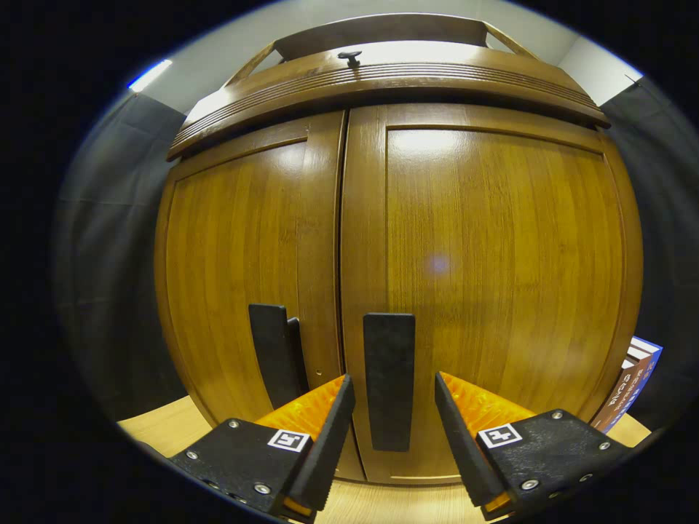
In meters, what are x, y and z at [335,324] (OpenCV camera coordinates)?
(-0.012, 0.055, 0.174)

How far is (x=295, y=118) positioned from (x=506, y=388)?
348mm

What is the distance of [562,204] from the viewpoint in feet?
0.398

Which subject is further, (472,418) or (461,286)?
(461,286)

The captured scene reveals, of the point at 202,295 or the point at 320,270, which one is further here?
the point at 202,295

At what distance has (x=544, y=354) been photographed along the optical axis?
12.7 centimetres

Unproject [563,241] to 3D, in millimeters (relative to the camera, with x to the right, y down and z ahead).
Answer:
(163, -20, 123)

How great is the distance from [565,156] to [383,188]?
17.0 centimetres

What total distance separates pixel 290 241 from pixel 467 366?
0.598 feet

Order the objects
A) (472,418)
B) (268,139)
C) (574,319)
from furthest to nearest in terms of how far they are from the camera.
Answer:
(268,139) > (574,319) > (472,418)

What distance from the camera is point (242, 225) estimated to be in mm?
202

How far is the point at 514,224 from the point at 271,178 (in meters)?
0.207

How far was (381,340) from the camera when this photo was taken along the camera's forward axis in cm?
14.6

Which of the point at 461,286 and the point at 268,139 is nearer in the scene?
the point at 461,286

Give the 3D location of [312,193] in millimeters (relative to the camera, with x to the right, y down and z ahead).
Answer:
(-31, -62, 181)

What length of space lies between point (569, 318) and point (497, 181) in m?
0.141

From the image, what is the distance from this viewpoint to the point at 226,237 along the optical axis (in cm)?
20.9

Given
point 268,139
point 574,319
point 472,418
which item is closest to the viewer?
point 472,418

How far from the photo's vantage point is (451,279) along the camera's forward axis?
0.154 m

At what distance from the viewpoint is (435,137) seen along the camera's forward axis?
0.152 metres

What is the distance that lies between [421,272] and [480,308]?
54 mm

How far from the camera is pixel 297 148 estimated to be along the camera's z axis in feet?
0.611

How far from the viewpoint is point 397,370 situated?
0.468ft
